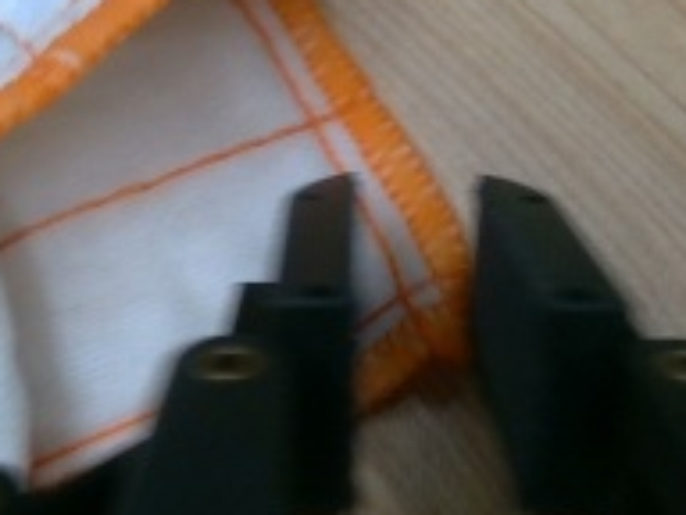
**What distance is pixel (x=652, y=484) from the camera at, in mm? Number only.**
65

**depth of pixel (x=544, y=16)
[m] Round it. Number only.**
0.13

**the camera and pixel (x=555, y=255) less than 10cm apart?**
yes

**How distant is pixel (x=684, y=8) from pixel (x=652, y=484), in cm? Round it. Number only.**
10

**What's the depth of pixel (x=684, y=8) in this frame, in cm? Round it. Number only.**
13

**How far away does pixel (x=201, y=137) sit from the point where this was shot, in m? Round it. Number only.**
0.13

